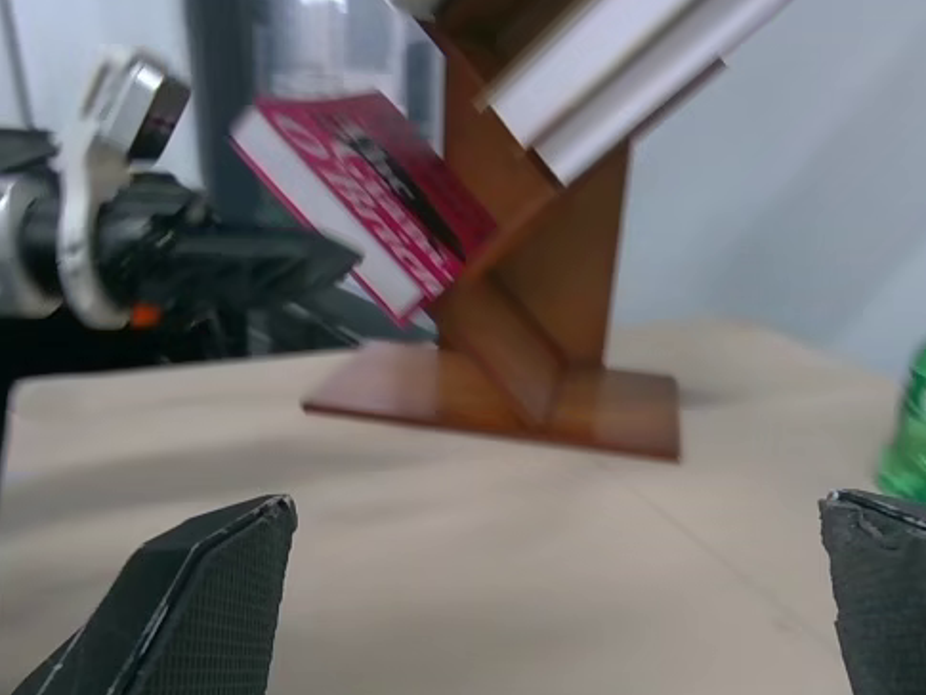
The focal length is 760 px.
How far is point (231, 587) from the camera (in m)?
0.081
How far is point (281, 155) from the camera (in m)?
0.469
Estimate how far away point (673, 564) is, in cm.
43.9
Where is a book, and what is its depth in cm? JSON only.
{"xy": [346, 163], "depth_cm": 50.7}
